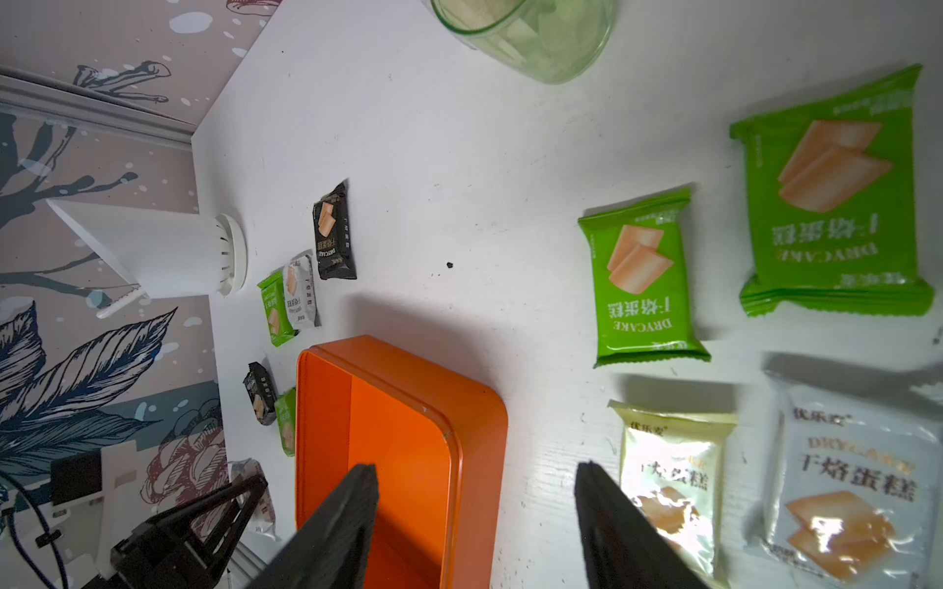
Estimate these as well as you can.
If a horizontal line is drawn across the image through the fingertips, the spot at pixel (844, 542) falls below it.
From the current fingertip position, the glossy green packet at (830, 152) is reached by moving 135 mm right, 76 mm up and 73 mm forward.
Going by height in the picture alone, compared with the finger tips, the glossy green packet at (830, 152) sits higher.
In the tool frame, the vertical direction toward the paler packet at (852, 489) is down.
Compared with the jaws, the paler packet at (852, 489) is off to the right.
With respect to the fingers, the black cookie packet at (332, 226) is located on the left.
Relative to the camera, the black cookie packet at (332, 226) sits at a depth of 328 mm.
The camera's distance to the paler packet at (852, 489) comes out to 126 mm.
